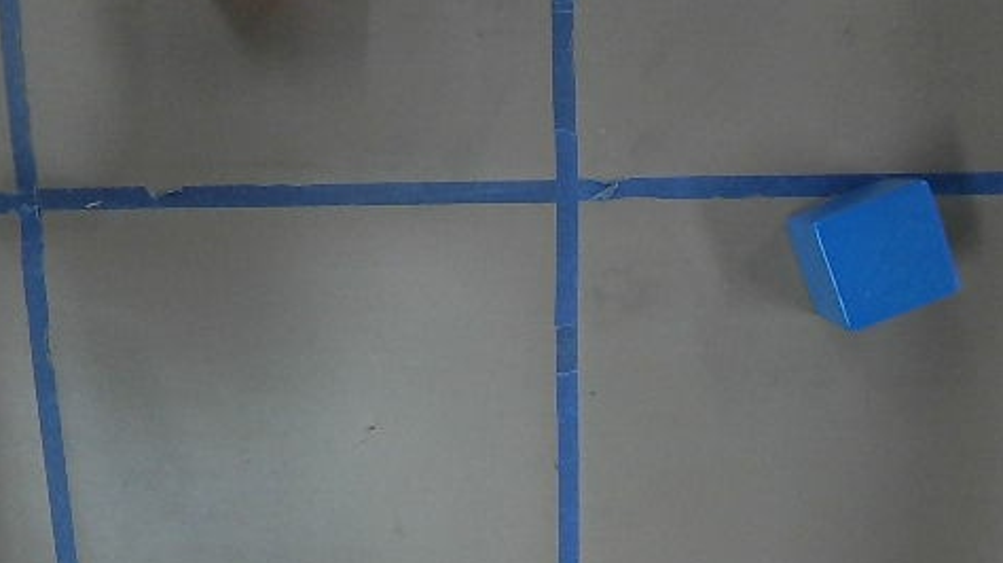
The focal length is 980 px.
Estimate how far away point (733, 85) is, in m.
0.431
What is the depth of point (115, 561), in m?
0.477
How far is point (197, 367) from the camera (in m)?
0.458
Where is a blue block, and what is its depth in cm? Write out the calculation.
Position in the image: (872, 252)
Edge pixels: (852, 194), (897, 313)
Apparent span = sqrt((897 - 852)^2 + (313 - 194)^2) = 127 px
Real span: about 5.2 cm
Distance from the camera = focal length * real span / apparent span = 980 * 5.2 / 127 = 40.1 cm
